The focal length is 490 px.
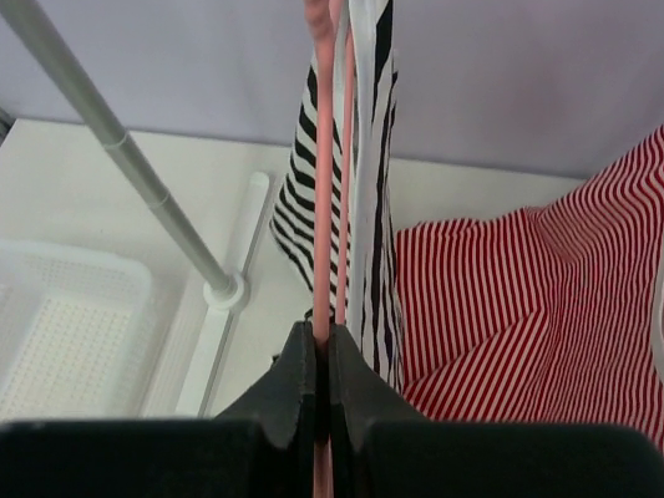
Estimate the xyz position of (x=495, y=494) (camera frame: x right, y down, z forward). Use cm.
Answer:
(1.0, 1.6, 3.0)

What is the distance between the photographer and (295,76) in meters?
0.61

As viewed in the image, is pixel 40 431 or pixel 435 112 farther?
pixel 435 112

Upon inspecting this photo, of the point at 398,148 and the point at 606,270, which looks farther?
the point at 398,148

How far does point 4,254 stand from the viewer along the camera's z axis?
62.2 centimetres

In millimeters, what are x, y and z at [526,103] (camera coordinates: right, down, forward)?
(224, -167, 568)

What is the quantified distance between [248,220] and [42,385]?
1.145 feet

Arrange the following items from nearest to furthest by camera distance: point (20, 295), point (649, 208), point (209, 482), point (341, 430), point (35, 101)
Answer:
point (209, 482) → point (341, 430) → point (649, 208) → point (20, 295) → point (35, 101)

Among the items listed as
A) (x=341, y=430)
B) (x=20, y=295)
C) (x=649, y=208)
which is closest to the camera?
(x=341, y=430)

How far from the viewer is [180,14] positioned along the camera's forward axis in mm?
561

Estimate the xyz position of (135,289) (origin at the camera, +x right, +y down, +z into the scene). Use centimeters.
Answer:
(-24.8, 5.1, 61.0)

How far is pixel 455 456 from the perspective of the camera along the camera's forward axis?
0.104 feet

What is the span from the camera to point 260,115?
27.47 inches

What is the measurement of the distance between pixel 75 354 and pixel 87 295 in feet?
0.26

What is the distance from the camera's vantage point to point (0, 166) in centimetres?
81.7

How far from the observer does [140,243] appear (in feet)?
2.34

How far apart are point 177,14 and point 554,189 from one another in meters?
0.52

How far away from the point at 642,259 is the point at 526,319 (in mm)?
192

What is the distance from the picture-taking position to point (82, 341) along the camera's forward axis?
2.136ft

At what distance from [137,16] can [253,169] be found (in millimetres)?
250

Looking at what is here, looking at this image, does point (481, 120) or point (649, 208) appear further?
point (481, 120)

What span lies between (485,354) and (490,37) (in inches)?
13.43

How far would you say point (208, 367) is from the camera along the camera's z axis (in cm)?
59.7
